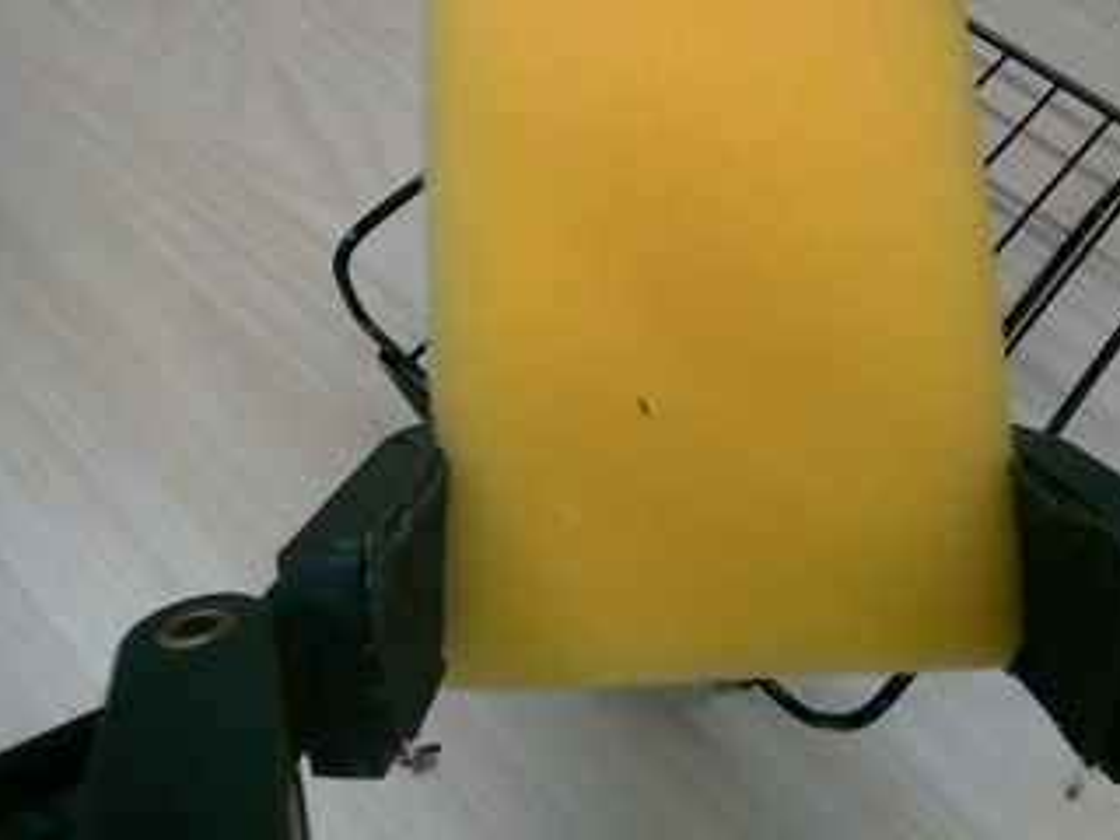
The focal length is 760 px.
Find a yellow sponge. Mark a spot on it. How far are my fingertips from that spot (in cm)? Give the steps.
Where the fingertips would meet: at (709, 463), depth ≈ 11.2 cm
Yellow sponge: at (715, 351), depth ≈ 8.7 cm
Forward = object depth - fingertip depth = 8.7 - 11.2 = -2.5 cm
Right of the fingertips ≈ -0.1 cm
Down from the fingertips ≈ -1.4 cm
Distance = sqrt(forward^2 + right^2 + down^2) = sqrt((-2.5)^2 + (-0.1)^2 + (-1.4)^2) = 2.9 cm
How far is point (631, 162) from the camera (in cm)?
8.9
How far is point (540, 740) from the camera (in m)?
0.181
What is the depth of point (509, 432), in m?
0.087
